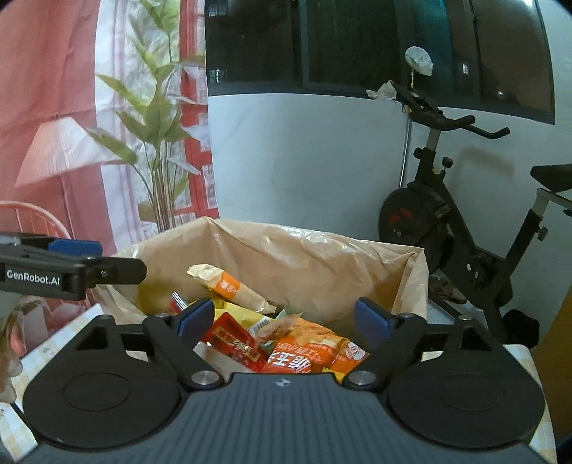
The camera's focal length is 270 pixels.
What's the depth of point x=160, y=162 in this frame?
a: 84.0 inches
b: 25.7 inches
c: 46.5 inches
b

distance camera point x=441, y=102
a: 199.4 inches
b: 97.8 inches
c: 406.6 inches
d: 48.0 inches
d

Tell which is farther away: point x=447, y=304 or point x=249, y=319.
a: point x=447, y=304
b: point x=249, y=319
a

Any idea how far point x=160, y=162 is from point x=149, y=273?
a: 18.7 inches
b: 39.6 inches
a

I'd like to know the distance between point x=90, y=204 and point x=305, y=225.
a: 87.8 inches
b: 409.7 inches
c: 189.6 inches
d: 40.6 inches
d

I need to know if point x=305, y=225 is closer than 31 inches to the camera.
a: No
b: Yes
a

I need to know: is point x=149, y=273 nearer the camera than point x=90, y=204 is?
a: No
b: Yes
b

